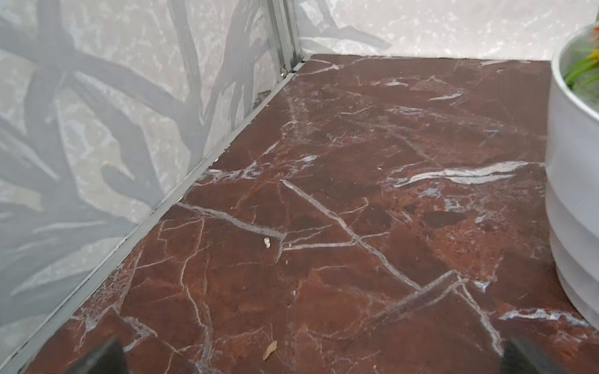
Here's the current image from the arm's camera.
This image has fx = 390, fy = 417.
Tell me the distance from the viewpoint to pixel column 595, row 219. In cm, please. Round it. Just the number.
15
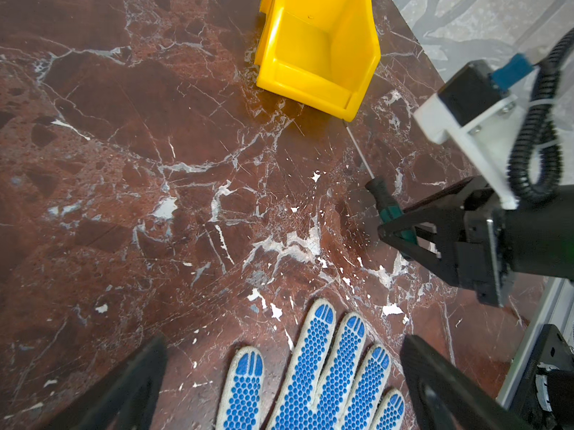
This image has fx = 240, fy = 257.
Tell me the distance from the viewpoint to the small bright yellow plastic bin at column 313, row 93. In cm, please. Round it. Just the number.
26
